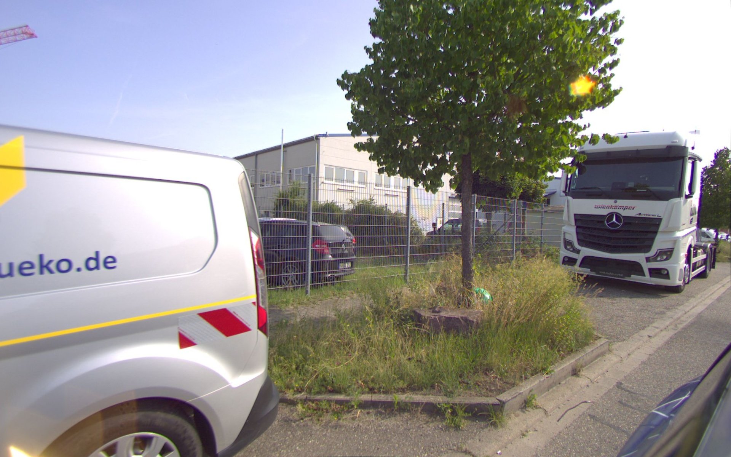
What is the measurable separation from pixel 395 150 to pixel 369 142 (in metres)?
0.41

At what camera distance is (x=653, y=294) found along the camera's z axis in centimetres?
816

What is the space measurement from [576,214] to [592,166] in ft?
4.01

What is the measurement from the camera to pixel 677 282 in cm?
812

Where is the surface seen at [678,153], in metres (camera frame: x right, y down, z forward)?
(6.88, -1.47, 8.18)

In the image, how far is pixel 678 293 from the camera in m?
8.42

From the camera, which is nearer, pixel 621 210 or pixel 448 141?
pixel 448 141

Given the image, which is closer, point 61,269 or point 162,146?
point 61,269

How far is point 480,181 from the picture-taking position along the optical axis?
536 inches

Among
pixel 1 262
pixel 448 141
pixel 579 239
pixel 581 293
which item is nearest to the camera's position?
pixel 1 262

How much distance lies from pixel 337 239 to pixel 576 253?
614 cm

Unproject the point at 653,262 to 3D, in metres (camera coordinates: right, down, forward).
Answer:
(6.42, 0.81, 8.30)

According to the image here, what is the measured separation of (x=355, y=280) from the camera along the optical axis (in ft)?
29.3

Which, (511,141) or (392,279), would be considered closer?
(511,141)

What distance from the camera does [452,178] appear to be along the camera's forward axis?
5.53m

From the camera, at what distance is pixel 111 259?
1.56 m

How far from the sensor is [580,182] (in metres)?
9.74

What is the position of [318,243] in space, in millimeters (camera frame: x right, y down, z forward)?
(-740, 336, 6632)

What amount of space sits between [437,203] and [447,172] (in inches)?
1202

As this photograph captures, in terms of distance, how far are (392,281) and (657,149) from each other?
6.65m

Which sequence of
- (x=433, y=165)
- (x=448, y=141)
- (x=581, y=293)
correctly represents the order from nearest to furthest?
(x=448, y=141), (x=433, y=165), (x=581, y=293)

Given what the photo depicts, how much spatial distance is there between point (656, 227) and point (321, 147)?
2141 centimetres

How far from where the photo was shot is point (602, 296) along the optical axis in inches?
298
